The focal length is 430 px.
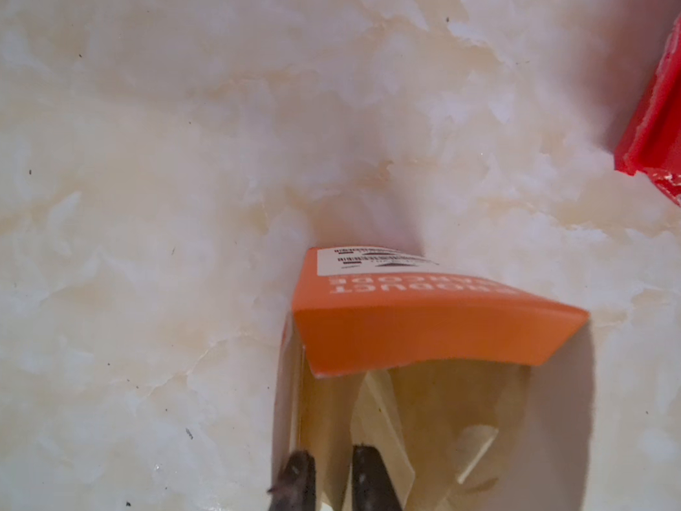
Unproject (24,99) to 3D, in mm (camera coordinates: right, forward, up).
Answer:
(-136, 180, 63)

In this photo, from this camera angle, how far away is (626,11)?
0.178m

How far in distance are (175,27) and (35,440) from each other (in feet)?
0.598

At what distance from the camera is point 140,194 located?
0.185m

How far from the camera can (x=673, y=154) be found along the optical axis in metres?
0.152

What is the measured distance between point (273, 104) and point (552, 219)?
12.8cm

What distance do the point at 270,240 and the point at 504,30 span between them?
0.129m

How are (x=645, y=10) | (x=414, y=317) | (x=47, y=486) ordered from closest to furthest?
1. (x=414, y=317)
2. (x=645, y=10)
3. (x=47, y=486)

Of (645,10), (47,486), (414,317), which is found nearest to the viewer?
(414,317)

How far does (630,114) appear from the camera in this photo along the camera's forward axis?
18.3cm

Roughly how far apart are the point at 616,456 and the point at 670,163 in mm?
123

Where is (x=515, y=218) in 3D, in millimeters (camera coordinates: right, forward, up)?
(75, 188, 16)

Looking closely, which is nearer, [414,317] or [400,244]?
[414,317]

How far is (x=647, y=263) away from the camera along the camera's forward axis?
19.1 cm

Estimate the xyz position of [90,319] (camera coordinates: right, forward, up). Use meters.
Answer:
(-0.111, 0.191, -0.026)

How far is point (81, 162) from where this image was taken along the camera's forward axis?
183 mm

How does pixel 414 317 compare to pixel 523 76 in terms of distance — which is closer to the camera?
pixel 414 317

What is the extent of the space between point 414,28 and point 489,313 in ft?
0.463

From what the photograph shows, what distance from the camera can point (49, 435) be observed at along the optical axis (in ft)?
0.644

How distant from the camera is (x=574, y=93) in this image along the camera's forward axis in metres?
0.182

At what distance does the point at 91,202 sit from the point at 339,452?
151mm

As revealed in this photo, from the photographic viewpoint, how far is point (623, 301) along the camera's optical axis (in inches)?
7.60
